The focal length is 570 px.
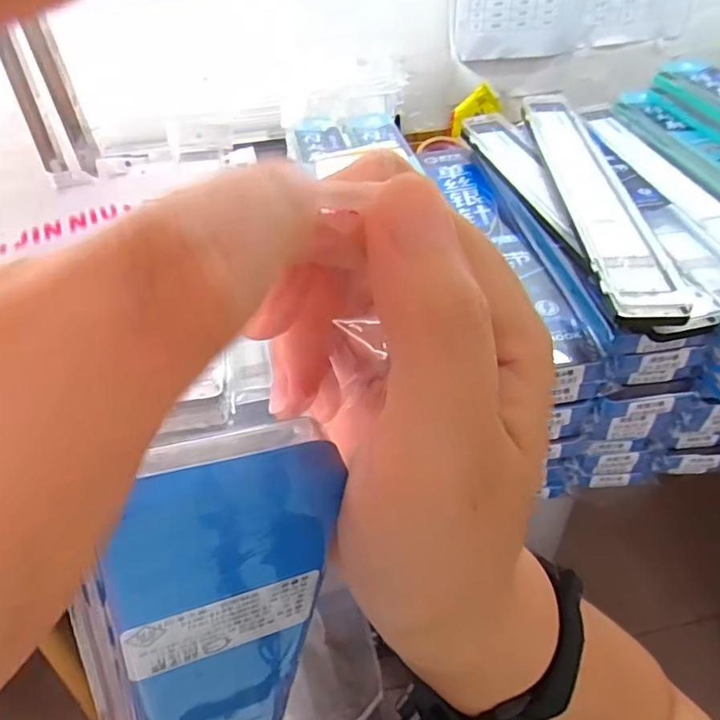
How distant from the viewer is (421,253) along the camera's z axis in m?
0.098

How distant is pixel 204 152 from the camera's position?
0.693 m

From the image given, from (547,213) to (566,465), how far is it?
0.816 feet

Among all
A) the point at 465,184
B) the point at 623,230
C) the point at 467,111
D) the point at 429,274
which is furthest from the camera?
the point at 467,111

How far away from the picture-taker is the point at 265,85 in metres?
0.873

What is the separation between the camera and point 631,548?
4.015 feet

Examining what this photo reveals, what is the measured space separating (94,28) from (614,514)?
129.5 centimetres

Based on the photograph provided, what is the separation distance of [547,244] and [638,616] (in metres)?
1.084

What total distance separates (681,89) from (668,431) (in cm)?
40.3

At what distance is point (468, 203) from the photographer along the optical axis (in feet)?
2.130

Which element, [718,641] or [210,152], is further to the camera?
[718,641]

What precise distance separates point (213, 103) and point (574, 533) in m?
1.162

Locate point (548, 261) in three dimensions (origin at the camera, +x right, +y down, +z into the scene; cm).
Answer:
(17.8, -9.3, 53.6)

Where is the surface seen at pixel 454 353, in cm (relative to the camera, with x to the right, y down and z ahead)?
(1.6, -0.1, 9.9)

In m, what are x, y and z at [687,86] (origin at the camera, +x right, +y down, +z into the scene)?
(0.368, -0.307, 0.638)

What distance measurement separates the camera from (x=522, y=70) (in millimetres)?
907

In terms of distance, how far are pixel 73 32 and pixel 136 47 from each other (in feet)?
0.263

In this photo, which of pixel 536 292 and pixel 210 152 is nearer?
pixel 536 292

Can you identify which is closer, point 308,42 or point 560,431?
point 560,431

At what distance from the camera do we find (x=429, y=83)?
879 millimetres

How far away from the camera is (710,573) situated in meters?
1.138

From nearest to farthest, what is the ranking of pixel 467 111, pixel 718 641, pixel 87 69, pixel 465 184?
pixel 465 184 < pixel 87 69 < pixel 467 111 < pixel 718 641

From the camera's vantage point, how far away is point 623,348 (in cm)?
44.8
